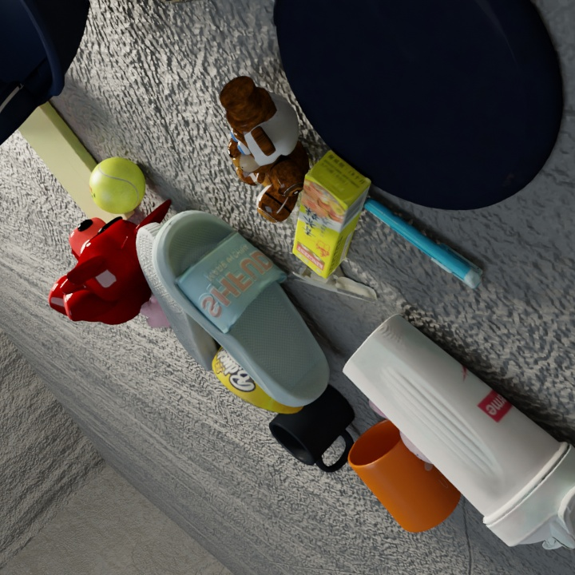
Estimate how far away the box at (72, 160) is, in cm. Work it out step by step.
Opposite edges: (31, 114), (113, 217)
Real span parallel to the image plane ≈ 17.7 cm
Apparent span = √((113 - 31)² + (217 - 114)²) = 132 px
Focal length ≈ 730 px
Depth = focal length × real span / apparent span = 730 × 17.7 / 132 = 97.9 cm
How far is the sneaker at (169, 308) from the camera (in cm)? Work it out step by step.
Opposite edges: (142, 226), (209, 371)
Real span parallel to the image plane ≈ 18.6 cm
Apparent span = √((209 - 142)² + (371 - 226)²) = 160 px
Depth = focal length × real span / apparent span = 730 × 18.6 / 160 = 84.9 cm
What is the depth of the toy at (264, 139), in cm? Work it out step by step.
Opposite edges: (242, 75), (282, 221)
Real span parallel to the image plane ≈ 11.6 cm
Apparent span = √((282 - 242)² + (221 - 75)²) = 151 px
Depth = focal length × real span / apparent span = 730 × 11.6 / 151 = 56.1 cm
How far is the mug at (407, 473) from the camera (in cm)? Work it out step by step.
Opposite edges: (360, 436), (442, 522)
Real span parallel to the image plane ≈ 13.1 cm
Apparent span = √((442 - 360)² + (522 - 436)²) = 119 px
Depth = focal length × real span / apparent span = 730 × 13.1 / 119 = 80.4 cm
